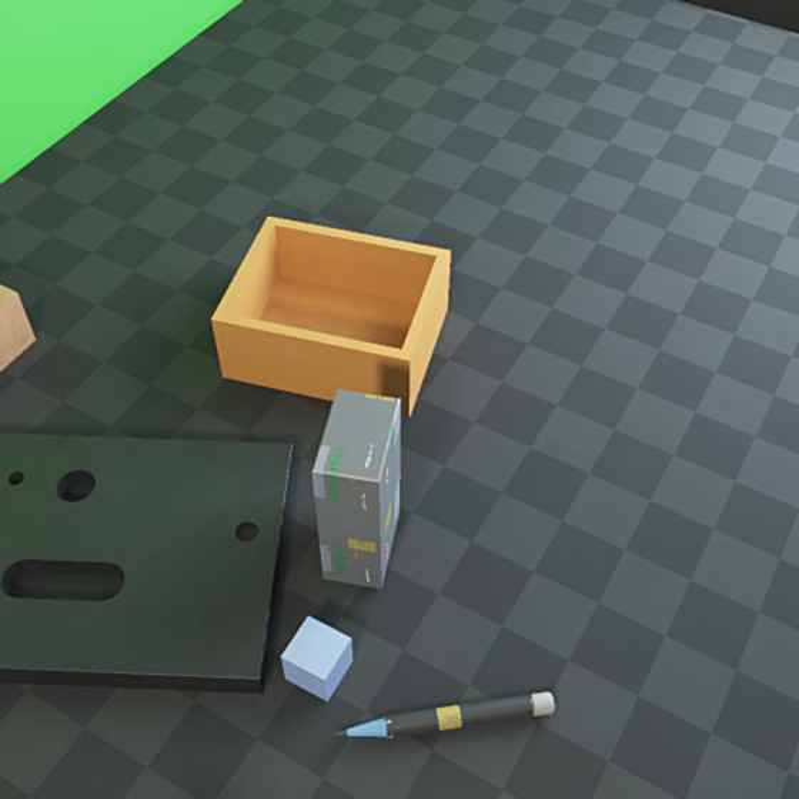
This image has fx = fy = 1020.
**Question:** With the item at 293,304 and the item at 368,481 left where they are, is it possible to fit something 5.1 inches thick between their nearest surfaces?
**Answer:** no

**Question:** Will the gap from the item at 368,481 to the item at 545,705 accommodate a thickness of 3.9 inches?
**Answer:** no

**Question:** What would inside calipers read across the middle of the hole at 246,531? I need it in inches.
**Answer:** 0.5 inches

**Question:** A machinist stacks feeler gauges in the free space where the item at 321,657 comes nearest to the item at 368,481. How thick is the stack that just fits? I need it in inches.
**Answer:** 1.3 inches

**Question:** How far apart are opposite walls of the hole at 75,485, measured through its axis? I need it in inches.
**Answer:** 0.8 inches

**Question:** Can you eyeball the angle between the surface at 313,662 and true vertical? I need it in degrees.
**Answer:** 89 deg

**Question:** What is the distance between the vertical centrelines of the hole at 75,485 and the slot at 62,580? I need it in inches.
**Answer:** 2.3 inches

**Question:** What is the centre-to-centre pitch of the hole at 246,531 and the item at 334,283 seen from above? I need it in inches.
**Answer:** 6.1 inches

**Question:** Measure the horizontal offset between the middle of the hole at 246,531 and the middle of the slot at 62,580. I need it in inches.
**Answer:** 3.7 inches

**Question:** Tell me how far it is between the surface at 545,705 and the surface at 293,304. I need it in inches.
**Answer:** 11.8 inches

